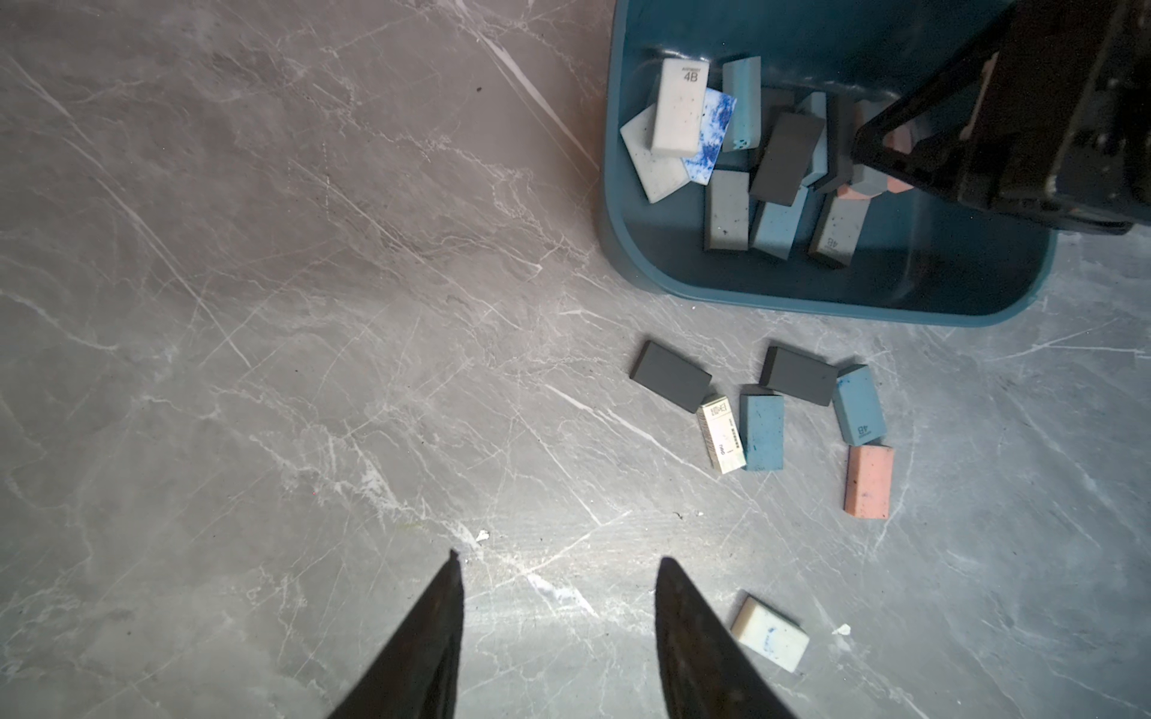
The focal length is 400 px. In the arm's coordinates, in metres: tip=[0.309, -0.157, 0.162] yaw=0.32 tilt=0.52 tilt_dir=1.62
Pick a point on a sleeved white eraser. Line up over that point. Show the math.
Sleeved white eraser: pixel (661, 173)
Where the gripper would land: (526, 450)
Gap right in the image ~ 0.076 m
Gap up in the image ~ 0.151 m
Image right, in the arm's axes = (cos(yaw), sin(yaw)) = (cos(0.32), sin(0.32)) = (0.949, 0.315)
Image up, in the arm's axes = (-sin(yaw), cos(yaw)) = (-0.315, 0.949)
Move = gap right * image right + gap up * image up = 0.076 * (0.949, 0.315) + 0.151 * (-0.315, 0.949) = (0.025, 0.167) m
Target = tip + move = (0.309, -0.157) + (0.025, 0.167) = (0.334, 0.010) m
Length of the move = sqrt(0.025**2 + 0.167**2) = 0.169 m
Lined up to begin with (within 0.02 m)? 0.169 >= 0.02, so no
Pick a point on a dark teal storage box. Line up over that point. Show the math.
Dark teal storage box: pixel (949, 263)
Where the gripper would land: (526, 450)
Gap right in the image ~ 0.265 m
Gap up in the image ~ 0.106 m
Image right, in the arm's axes = (cos(yaw), sin(yaw)) = (cos(0.32), sin(0.32)) = (0.949, 0.315)
Image up, in the arm's axes = (-sin(yaw), cos(yaw)) = (-0.315, 0.949)
Move = gap right * image right + gap up * image up = 0.265 * (0.949, 0.315) + 0.106 * (-0.315, 0.949) = (0.218, 0.184) m
Target = tip + move = (0.309, -0.157) + (0.218, 0.184) = (0.527, 0.027) m
Length of the move = sqrt(0.218**2 + 0.184**2) = 0.285 m
Lined up to begin with (within 0.02 m)? 0.285 >= 0.02, so no
